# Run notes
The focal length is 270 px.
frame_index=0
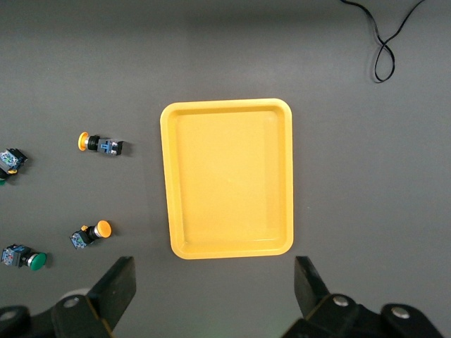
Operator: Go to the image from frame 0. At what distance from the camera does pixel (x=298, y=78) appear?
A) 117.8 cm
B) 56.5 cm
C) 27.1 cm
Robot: B
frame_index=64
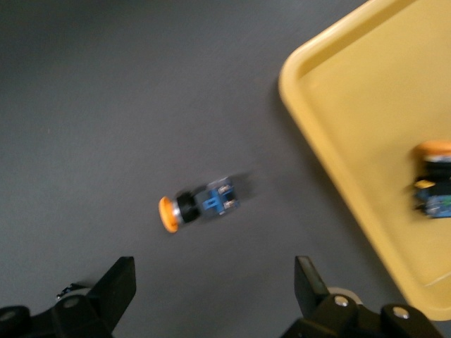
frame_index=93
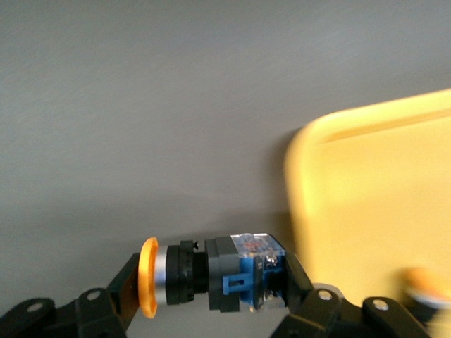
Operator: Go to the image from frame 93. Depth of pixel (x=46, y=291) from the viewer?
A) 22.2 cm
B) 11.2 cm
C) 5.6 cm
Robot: A
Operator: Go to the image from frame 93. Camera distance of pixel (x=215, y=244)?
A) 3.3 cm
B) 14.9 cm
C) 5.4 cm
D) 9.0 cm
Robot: B
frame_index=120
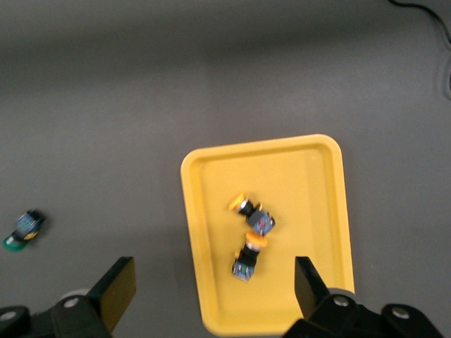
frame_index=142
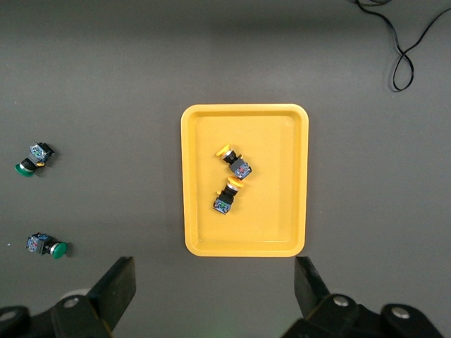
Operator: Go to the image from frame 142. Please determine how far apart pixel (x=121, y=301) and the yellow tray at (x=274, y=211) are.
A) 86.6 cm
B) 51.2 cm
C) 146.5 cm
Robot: B
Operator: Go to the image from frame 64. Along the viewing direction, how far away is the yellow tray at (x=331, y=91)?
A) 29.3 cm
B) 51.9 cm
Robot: A
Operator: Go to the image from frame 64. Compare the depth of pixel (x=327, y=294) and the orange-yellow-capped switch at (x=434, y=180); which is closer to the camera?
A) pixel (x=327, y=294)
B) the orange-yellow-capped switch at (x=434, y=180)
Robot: A
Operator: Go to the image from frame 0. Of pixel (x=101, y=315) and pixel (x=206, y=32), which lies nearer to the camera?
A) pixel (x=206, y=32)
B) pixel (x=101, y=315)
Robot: B
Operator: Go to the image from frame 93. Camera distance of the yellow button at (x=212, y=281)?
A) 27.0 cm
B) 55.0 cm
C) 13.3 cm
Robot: C
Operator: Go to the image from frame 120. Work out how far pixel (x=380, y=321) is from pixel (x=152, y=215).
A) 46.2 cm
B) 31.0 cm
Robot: A
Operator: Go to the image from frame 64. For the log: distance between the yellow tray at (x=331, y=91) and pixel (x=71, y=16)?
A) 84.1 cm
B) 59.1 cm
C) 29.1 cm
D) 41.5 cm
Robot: C
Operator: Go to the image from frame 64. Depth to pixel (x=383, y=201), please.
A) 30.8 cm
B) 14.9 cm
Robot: A
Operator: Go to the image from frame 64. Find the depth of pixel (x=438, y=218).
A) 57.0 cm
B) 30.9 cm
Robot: B
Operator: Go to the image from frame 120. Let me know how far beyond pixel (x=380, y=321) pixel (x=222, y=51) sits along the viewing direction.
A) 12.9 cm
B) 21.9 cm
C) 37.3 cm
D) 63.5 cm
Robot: C
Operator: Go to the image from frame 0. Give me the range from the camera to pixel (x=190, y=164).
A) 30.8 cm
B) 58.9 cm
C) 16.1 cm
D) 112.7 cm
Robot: B
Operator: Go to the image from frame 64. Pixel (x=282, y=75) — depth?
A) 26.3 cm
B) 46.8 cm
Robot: A
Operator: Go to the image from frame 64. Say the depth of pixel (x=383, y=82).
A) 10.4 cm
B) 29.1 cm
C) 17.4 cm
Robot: B
